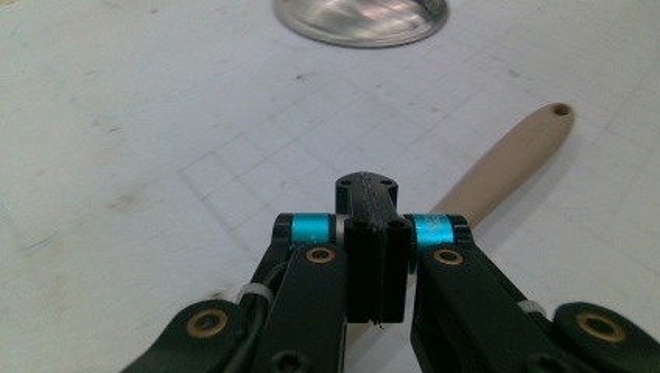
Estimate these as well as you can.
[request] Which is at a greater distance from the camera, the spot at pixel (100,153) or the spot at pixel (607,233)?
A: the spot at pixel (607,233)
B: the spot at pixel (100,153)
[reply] B
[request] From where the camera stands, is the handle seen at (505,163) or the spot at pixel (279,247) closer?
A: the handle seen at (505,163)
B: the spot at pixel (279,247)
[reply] B
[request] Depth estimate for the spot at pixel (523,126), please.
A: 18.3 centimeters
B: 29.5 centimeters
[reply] A
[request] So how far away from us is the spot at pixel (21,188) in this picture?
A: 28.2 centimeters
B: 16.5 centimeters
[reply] B
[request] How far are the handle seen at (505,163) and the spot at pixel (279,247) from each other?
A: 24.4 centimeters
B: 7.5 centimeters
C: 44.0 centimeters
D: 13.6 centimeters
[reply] D
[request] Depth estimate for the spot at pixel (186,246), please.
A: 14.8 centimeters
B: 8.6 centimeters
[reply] A
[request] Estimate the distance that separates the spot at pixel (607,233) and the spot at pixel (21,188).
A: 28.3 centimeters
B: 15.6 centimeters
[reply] A
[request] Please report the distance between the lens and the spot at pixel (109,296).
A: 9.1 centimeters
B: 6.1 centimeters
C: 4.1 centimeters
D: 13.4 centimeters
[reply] D
